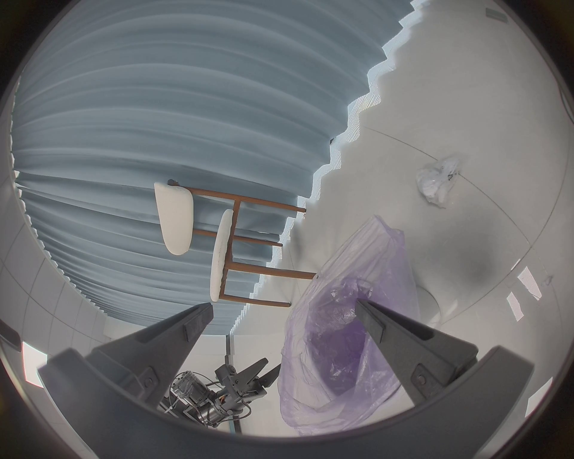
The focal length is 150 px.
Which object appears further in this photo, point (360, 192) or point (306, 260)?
point (306, 260)

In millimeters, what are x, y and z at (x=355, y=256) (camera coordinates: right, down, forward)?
(117, 45, 246)

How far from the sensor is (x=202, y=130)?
0.523 m

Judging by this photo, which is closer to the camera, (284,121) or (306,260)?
(284,121)

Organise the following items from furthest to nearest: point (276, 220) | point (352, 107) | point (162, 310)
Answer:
point (162, 310) > point (276, 220) > point (352, 107)

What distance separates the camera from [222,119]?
48.3cm

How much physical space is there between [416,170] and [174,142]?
905 mm

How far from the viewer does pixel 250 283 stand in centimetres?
135.7

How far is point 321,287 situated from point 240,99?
27.79 inches

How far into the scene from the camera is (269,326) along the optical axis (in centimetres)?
106.9

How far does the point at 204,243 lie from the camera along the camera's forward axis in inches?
37.29

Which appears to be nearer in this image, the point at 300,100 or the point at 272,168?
the point at 300,100

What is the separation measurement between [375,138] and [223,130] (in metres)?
0.593

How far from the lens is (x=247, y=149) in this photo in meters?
0.660

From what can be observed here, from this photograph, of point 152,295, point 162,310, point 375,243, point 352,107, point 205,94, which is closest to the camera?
point 375,243

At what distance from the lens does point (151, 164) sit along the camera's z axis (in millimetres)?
560

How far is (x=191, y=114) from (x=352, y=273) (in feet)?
2.306

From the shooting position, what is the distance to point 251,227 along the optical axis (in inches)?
38.30

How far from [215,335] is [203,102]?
365.8cm

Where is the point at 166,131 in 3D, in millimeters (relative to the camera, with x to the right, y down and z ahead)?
(-531, -434, 507)

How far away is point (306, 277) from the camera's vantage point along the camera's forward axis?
1.885 ft

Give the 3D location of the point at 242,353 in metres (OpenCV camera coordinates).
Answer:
(-0.625, 1.744, 1.777)

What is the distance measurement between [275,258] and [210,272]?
0.572 metres
